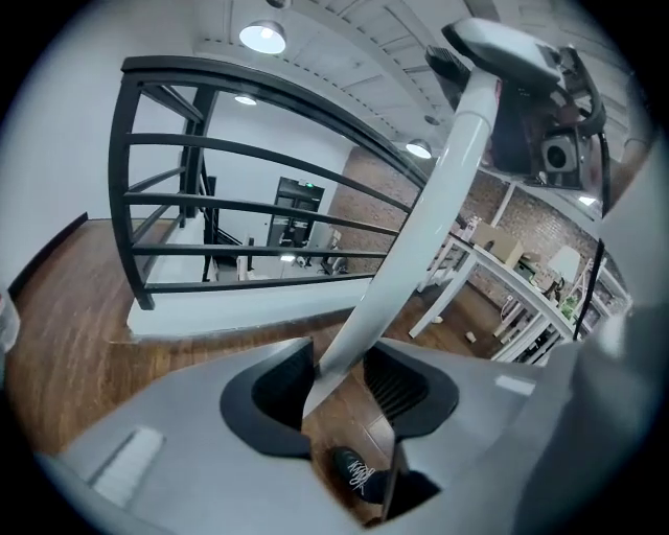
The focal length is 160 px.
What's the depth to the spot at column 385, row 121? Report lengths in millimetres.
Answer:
That's 3610 millimetres.
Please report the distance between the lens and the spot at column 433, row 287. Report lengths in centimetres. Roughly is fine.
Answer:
Around 199 centimetres.
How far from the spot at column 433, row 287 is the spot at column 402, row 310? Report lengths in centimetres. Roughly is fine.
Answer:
They're about 104 centimetres apart.
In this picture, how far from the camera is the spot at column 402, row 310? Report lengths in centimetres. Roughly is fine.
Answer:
130 centimetres.
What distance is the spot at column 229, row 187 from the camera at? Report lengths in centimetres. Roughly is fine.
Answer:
Around 409 centimetres.
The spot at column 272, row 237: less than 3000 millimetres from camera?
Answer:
Nope.
